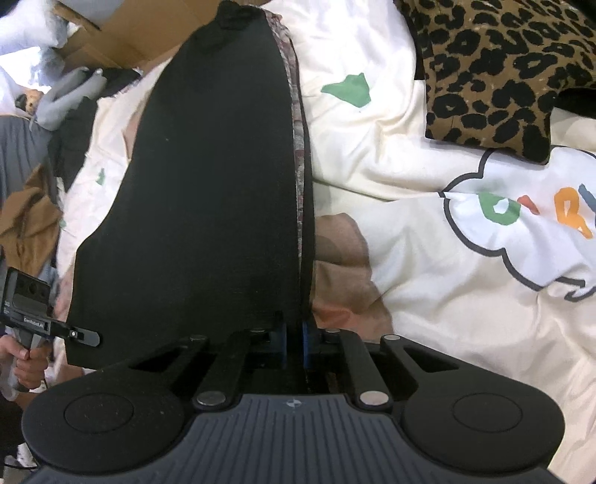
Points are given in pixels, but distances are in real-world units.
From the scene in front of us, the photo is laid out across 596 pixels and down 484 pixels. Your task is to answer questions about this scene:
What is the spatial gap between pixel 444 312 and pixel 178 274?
0.654 feet

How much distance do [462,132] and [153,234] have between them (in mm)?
266

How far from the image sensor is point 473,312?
14.0 centimetres

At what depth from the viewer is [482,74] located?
5.21 inches

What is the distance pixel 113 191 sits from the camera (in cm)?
43.2

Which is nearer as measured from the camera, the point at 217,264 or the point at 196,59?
the point at 217,264

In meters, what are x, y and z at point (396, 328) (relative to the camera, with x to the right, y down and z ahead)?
(0.064, 0.048, 0.163)

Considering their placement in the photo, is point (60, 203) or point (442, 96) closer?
point (442, 96)

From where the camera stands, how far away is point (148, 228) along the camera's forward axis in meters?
0.240

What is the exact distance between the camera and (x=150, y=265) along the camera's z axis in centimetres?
23.1

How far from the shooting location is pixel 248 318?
0.174 meters

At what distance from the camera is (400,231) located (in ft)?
0.550

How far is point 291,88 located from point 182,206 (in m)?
0.136

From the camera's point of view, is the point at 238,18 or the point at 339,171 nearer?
the point at 339,171

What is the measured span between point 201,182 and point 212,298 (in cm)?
9.5

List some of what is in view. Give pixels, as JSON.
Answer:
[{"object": "leopard cushion", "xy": [503, 67]}]

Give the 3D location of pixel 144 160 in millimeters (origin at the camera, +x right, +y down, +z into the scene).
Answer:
(-167, -102, 262)

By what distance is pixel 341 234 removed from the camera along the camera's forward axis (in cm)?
18.3
